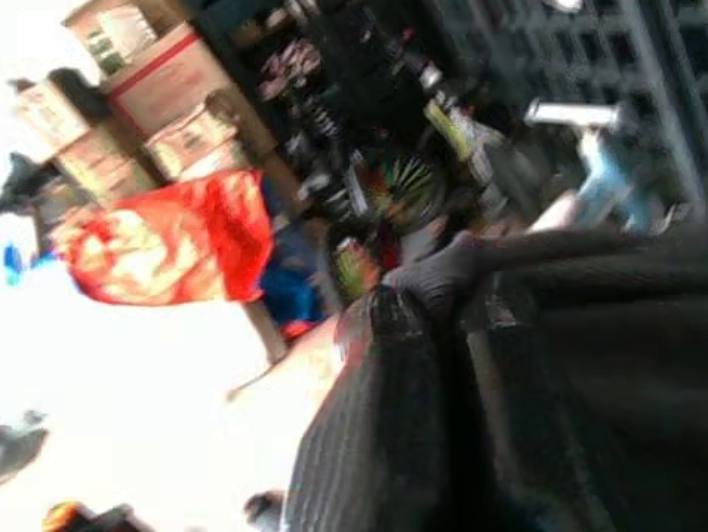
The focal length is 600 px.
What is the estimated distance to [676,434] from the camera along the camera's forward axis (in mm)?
87

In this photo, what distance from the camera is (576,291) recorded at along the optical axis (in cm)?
10.8

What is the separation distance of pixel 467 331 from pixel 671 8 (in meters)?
1.126

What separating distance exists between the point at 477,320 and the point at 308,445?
0.027 metres

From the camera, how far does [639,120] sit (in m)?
1.218

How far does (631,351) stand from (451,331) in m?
0.039

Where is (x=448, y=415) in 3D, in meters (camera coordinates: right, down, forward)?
(0.011, 0.017, 0.068)

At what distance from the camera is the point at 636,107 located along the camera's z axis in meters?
1.211

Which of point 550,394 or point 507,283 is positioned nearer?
point 550,394

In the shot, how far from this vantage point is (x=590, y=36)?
1233 mm

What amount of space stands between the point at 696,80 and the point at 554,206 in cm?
35.3

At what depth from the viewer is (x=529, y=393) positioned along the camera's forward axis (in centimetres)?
6.4

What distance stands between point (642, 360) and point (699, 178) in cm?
119.9

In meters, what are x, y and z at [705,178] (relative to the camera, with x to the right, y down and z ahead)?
(0.671, -0.167, 1.110)

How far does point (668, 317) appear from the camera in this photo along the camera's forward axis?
10.2cm

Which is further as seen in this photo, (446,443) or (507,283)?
(507,283)

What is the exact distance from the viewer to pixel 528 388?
0.065 metres

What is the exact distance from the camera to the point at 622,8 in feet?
3.413

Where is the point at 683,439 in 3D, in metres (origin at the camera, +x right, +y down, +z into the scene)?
(0.049, 0.026, 0.087)

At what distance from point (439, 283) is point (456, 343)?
18 millimetres
